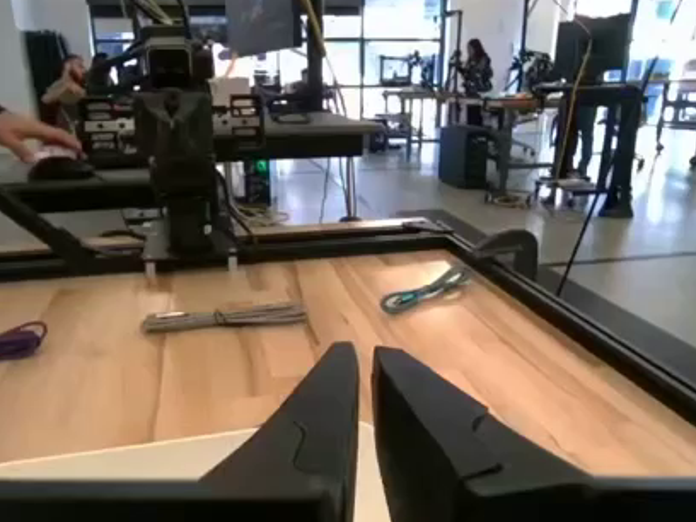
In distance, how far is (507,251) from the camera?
0.74 m

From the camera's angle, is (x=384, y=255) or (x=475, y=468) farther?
(x=384, y=255)

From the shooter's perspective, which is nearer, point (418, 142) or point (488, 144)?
point (488, 144)

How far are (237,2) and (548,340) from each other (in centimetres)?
110.3

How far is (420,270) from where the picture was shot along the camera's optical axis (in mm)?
747

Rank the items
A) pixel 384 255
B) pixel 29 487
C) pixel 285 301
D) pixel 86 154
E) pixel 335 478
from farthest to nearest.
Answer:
pixel 384 255, pixel 285 301, pixel 86 154, pixel 335 478, pixel 29 487

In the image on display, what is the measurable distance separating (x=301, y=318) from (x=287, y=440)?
52.4 cm

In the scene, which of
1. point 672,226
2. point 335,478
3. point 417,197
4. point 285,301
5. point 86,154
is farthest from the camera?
point 417,197

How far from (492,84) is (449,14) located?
0.73m

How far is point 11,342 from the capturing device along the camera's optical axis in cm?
49.6

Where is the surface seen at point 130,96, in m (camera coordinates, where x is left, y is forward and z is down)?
(0.217, 0.543, -0.164)

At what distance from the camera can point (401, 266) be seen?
0.75 m

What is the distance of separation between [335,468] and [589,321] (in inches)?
21.89

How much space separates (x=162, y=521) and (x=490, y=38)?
5.62 m

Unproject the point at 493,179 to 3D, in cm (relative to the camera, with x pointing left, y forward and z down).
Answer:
(-127.5, 495.7, -70.9)

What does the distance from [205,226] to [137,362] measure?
0.29 meters

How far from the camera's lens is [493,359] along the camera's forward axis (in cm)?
51.5

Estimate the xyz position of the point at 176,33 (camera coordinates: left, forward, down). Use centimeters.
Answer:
(17.6, 56.0, -23.3)

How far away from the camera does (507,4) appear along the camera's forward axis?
5035mm

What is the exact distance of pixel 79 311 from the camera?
0.60m

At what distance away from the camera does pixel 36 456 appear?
367 millimetres

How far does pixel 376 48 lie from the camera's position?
5047 mm

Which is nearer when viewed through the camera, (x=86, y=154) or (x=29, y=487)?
(x=29, y=487)
